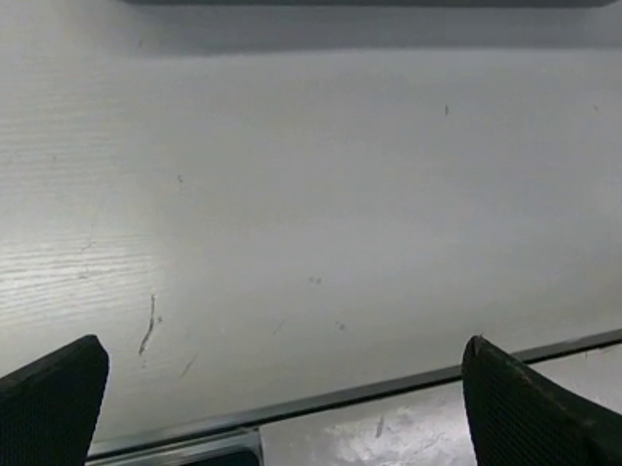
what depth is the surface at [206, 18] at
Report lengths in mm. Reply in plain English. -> 466 mm from the camera.
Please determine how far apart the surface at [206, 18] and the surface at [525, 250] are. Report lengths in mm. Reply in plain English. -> Close to 310 mm.
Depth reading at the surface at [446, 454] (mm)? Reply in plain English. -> It's roughly 464 mm from the lens.
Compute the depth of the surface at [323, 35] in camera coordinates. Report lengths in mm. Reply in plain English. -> 492 mm, roughly.
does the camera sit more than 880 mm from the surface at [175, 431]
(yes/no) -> no
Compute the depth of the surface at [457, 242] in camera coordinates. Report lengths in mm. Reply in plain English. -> 498 mm or so.
